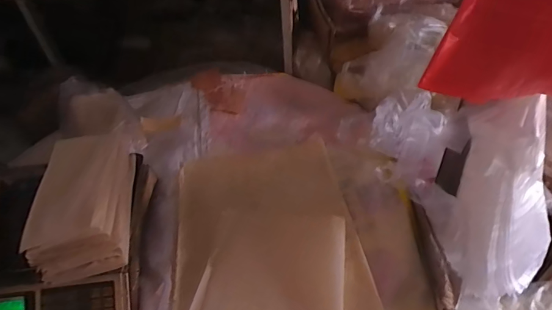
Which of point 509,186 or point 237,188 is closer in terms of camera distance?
point 509,186

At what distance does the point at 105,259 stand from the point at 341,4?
105.7cm

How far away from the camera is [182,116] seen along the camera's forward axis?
2.922 feet

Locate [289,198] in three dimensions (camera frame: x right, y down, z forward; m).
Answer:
(0.027, 0.089, 0.712)

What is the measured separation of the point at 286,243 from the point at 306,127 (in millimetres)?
343

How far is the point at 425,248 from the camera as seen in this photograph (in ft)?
1.898

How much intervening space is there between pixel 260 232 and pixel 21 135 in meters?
0.747

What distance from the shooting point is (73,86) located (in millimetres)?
865

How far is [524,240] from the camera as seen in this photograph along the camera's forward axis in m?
0.614

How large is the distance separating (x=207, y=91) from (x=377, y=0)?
641mm

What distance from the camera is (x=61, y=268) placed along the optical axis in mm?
481

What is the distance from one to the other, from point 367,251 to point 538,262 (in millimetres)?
363

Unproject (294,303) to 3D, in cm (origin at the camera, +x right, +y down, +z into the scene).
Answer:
(2.9, 23.0, 53.9)

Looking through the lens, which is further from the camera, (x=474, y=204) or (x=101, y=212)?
(x=474, y=204)

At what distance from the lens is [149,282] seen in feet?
1.920

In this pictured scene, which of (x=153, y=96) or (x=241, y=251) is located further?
(x=153, y=96)

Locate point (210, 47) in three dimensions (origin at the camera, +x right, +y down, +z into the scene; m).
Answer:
(-0.256, -0.425, 1.375)

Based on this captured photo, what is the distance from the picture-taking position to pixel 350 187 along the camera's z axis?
701 millimetres

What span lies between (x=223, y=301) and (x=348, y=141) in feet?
1.442

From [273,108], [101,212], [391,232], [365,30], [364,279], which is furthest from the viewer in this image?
[365,30]

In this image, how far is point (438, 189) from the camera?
2.039 ft

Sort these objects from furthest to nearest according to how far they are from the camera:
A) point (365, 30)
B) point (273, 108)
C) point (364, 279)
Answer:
point (365, 30) → point (273, 108) → point (364, 279)

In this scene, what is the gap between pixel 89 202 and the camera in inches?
19.27
